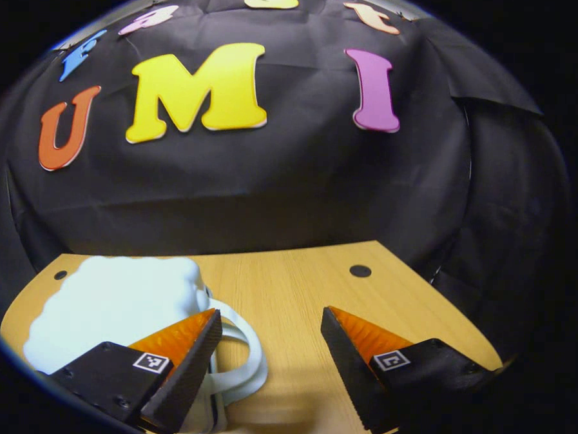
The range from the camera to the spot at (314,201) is 47 cm.
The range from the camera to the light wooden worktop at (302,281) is 41 cm.
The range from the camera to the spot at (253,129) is 39 cm.
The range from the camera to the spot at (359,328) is 10 cm.
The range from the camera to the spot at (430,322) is 27 cm.
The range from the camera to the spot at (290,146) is 41 cm.
